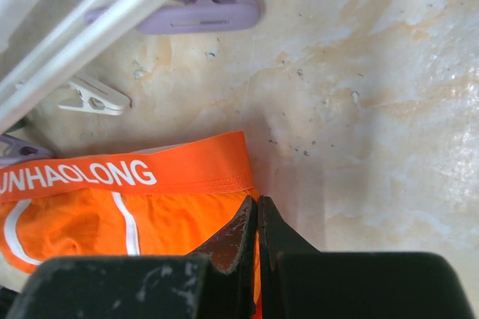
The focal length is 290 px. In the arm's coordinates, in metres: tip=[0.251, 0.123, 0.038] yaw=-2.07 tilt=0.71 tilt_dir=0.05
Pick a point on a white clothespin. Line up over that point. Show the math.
White clothespin: pixel (102, 100)
Spot straight below the gripper: (279, 184)
Gap right in the image ≈ -0.126 m
Gap up in the image ≈ 0.047 m
Image right, in the arm's axes = (cos(yaw), sin(yaw)) = (cos(-2.07), sin(-2.07)) = (-0.479, -0.878)
Image up, in the arm's axes = (-sin(yaw), cos(yaw)) = (0.878, -0.479)
Move = gap right × image right + gap up × image up = -0.126 × (-0.479, -0.878) + 0.047 × (0.878, -0.479) = (0.102, 0.088) m
Target = tip + move = (0.251, 0.123) + (0.102, 0.088) = (0.353, 0.211) m
Length of the move = √(0.102² + 0.088²) = 0.135 m
Lined up to begin with (within 0.02 m)? 0.135 ≥ 0.02, so no
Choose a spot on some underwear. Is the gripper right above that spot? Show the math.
Underwear: pixel (131, 204)
Spot straight below the gripper: (279, 184)
Gap right in the image ≈ -0.110 m
Gap up in the image ≈ -0.028 m
Image right, in the arm's axes = (cos(yaw), sin(yaw)) = (cos(-2.07), sin(-2.07)) = (-0.479, -0.878)
Image up, in the arm's axes = (-sin(yaw), cos(yaw)) = (0.878, -0.479)
Move = gap right × image right + gap up × image up = -0.110 × (-0.479, -0.878) + (-0.028) × (0.878, -0.479) = (0.028, 0.110) m
Target = tip + move = (0.251, 0.123) + (0.028, 0.110) = (0.279, 0.233) m
Length of the move = √(0.028² + 0.110²) = 0.114 m
Lined up (within 0.02 m)? 0.114 ≥ 0.02, so no
